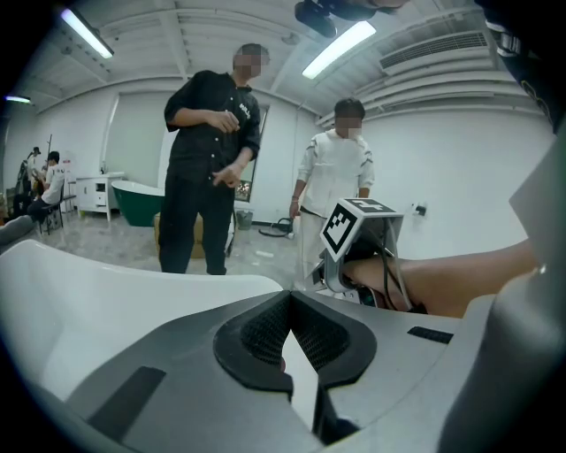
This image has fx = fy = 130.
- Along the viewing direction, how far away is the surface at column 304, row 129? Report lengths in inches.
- ~99.2 in.
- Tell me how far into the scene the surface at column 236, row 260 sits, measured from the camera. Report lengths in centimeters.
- ~142.6 cm.
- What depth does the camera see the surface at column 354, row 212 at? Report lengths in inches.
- ~5.8 in.
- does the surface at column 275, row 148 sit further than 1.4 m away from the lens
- Yes.
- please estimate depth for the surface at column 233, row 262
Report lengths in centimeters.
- ~138.1 cm.
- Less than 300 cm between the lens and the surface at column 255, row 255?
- Yes.
